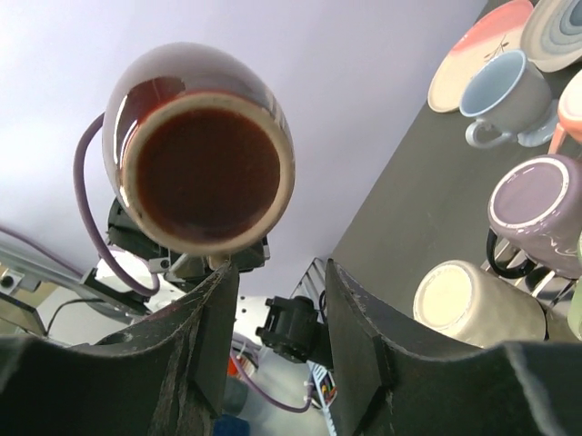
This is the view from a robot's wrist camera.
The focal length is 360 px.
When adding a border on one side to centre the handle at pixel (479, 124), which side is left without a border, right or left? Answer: Left.
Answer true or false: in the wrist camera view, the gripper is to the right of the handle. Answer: False.
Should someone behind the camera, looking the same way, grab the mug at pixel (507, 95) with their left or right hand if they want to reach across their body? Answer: Left.
